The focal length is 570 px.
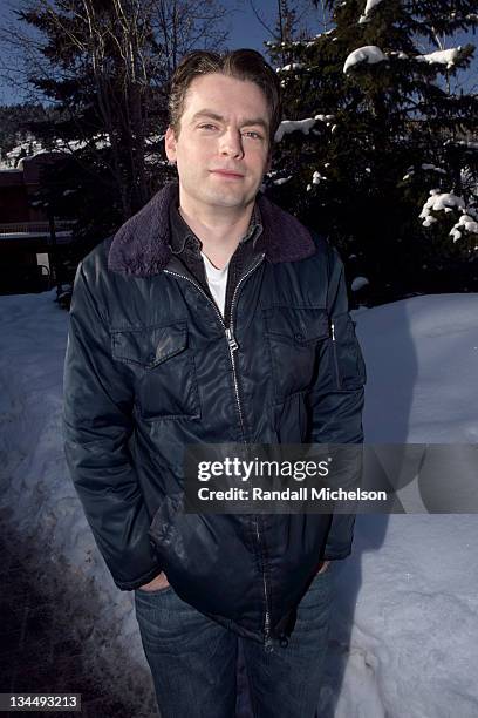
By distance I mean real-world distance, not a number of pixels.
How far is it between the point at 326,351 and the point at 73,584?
2810mm

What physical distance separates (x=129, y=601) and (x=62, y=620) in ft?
1.57

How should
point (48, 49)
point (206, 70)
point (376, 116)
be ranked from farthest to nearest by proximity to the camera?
point (48, 49) → point (376, 116) → point (206, 70)

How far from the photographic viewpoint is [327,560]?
6.43 feet

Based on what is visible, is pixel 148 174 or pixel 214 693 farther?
pixel 148 174

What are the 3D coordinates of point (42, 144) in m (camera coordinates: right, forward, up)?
(-4.29, 12.41, 4.68)

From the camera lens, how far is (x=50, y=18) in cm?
1090

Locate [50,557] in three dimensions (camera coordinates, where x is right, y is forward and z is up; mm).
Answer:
(-1355, 4090, -1431)

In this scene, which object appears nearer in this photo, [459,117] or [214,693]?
[214,693]

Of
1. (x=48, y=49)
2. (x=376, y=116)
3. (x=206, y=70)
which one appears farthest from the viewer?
(x=48, y=49)

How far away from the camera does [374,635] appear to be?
239 cm

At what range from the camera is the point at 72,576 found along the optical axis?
3852 mm

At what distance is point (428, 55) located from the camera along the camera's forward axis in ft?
26.8

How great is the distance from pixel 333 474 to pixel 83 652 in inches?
87.4

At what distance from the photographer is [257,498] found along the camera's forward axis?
1.72 meters

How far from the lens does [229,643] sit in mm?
1933

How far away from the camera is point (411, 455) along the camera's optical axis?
3.35 metres

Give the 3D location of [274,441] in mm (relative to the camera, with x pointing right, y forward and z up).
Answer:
(110, 1747, -254)

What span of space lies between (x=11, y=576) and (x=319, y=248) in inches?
132

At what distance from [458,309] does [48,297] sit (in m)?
11.4

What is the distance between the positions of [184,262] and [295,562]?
0.99 metres

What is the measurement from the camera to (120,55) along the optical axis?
35.8ft

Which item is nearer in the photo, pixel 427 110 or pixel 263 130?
pixel 263 130
